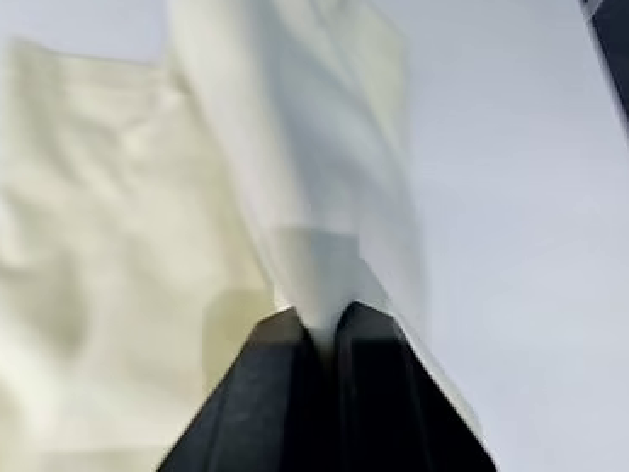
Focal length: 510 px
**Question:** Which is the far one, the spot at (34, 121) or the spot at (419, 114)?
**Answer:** the spot at (419, 114)

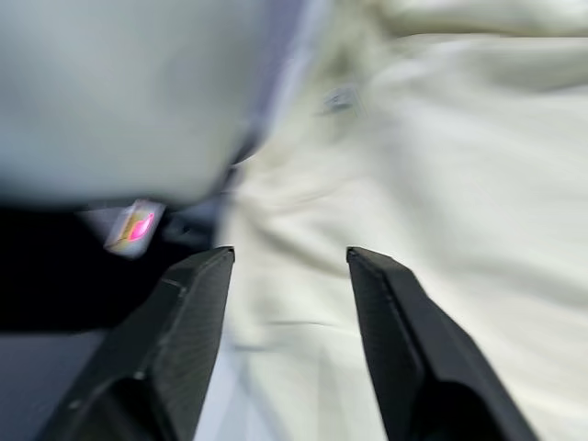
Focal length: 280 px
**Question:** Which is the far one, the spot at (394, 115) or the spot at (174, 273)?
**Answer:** the spot at (394, 115)

